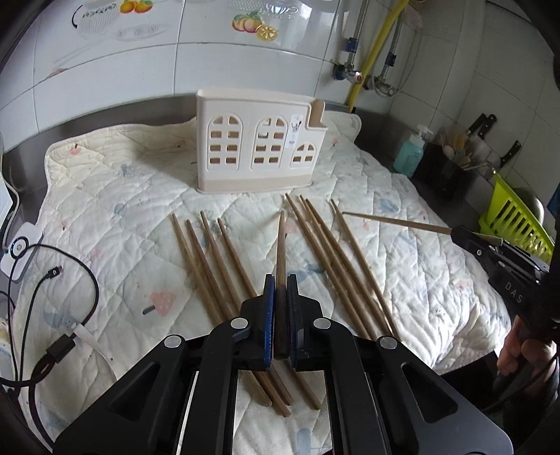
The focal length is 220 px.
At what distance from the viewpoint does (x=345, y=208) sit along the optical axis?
343mm

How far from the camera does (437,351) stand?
0.588 feet

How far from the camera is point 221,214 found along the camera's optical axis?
27.5cm

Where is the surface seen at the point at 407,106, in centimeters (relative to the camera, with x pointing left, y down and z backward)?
(-40.7, -38.8, -53.3)

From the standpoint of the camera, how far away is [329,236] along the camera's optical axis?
281 millimetres

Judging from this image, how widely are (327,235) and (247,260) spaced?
0.11 meters

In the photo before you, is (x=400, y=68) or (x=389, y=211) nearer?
(x=389, y=211)

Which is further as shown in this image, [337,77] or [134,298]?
[337,77]

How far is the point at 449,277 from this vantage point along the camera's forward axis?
27.1 centimetres

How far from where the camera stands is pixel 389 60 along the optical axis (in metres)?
0.40

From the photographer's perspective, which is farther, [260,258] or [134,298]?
[260,258]

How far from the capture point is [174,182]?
0.992ft

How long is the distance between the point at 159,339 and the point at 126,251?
113 millimetres

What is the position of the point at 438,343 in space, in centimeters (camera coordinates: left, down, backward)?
(-19.3, 14.6, -18.5)

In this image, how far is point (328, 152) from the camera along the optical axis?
1.617 ft

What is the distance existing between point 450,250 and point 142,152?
2.043 feet

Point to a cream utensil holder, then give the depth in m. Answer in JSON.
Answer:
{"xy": [261, 145], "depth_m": 0.275}

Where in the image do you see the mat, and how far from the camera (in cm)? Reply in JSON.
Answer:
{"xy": [105, 217], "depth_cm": 22.4}

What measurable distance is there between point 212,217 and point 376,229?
243 mm
